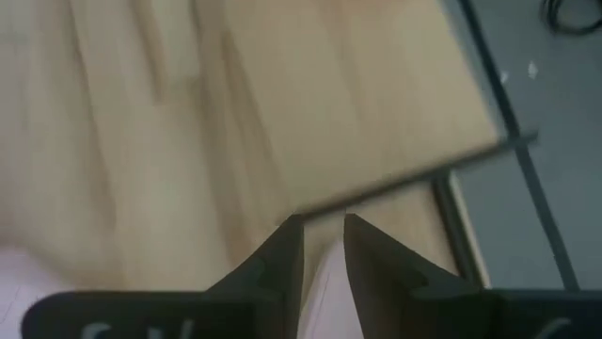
* **the point at (405, 199) distance to camera:** 40.3 cm
* **farther one between the point at (578, 222) and the point at (78, 105):** the point at (578, 222)
* **the point at (544, 182) camera range:** 147.3 cm
* **depth at the point at (54, 20):** 36.8 cm
* **range to the point at (69, 207):** 33.6 cm
